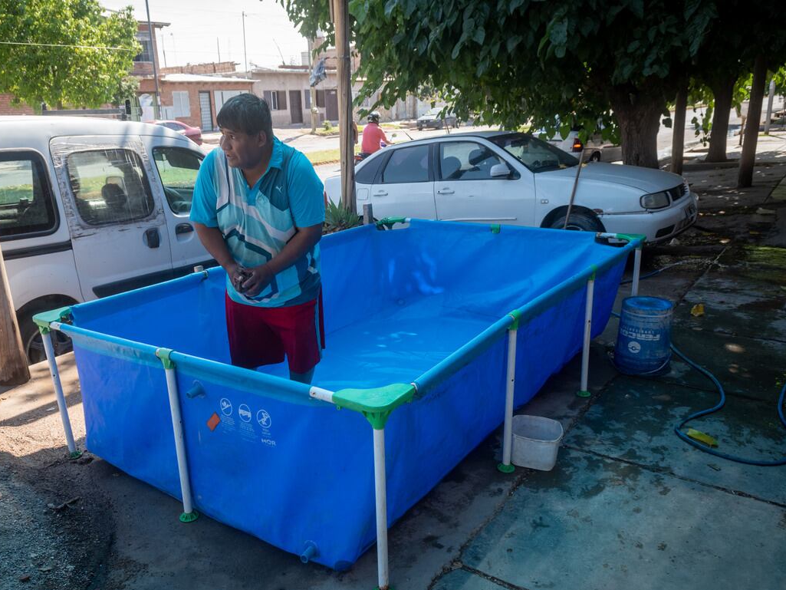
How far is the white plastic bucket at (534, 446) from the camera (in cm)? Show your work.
Edges: (537, 416), (537, 470)
Actual size: about 29.9 cm
Apparent size = 470 - 416 = 54 px
Focal length: about 660 px
Distance = focal length * actual size / apparent size = 660 * 29.9 / 54 = 365.4 cm
